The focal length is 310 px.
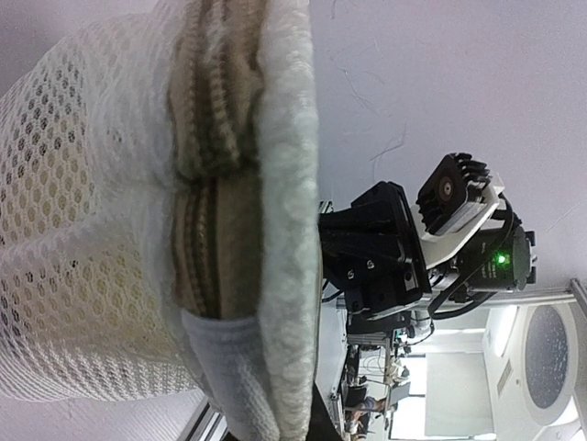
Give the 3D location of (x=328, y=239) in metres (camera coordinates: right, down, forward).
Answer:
(0.028, 0.015, 0.205)

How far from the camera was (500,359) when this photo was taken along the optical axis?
3.591m

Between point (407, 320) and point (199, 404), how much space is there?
6.272 feet

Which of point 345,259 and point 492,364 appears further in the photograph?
point 492,364

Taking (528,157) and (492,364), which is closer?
(528,157)

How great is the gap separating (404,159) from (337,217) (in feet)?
1.710

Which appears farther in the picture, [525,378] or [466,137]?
[525,378]

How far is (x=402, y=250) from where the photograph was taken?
0.209 m

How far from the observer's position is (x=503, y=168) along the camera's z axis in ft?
1.948

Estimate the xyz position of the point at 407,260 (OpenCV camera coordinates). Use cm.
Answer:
(8.8, 3.2, 21.3)

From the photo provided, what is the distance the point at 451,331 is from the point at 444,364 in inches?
24.02

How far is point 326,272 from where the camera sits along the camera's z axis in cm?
23.4

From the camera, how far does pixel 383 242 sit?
8.22 inches

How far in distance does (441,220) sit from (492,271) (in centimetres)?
9.0

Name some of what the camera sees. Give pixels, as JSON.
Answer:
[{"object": "round grey disc", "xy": [549, 358]}]

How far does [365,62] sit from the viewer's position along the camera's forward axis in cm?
59.4

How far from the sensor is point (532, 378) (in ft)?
8.085

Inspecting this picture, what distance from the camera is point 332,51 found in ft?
1.977
